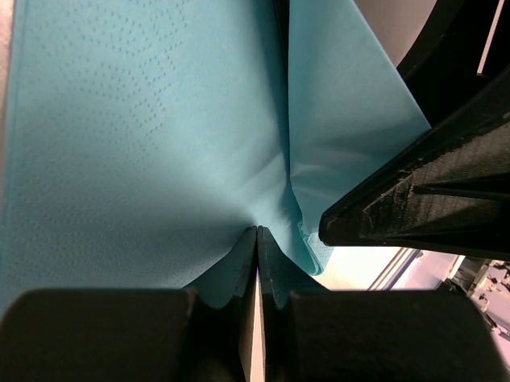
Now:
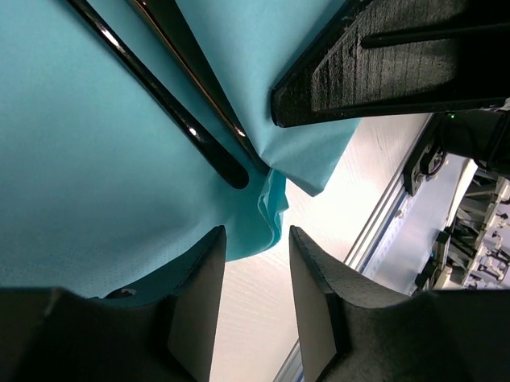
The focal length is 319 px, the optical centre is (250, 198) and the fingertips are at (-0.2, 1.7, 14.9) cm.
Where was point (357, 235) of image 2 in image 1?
[382, 270]
